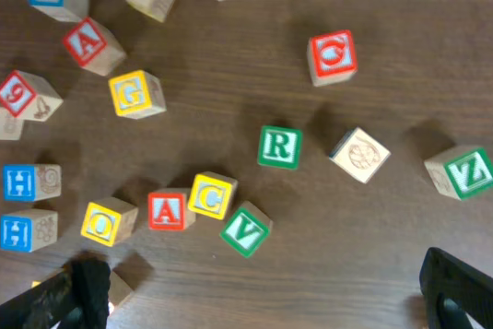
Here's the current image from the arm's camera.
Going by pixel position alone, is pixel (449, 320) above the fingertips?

No.

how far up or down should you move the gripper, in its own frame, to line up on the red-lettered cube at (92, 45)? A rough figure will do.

The gripper should go 5 cm up.

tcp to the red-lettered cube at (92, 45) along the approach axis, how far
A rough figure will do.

19 cm more.

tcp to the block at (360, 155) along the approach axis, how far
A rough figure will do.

13 cm more.

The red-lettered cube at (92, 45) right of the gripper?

No.

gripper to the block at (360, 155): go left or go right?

I'm going with right.

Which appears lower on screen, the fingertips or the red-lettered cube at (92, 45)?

In the image, the fingertips appear lower than the red-lettered cube at (92, 45).

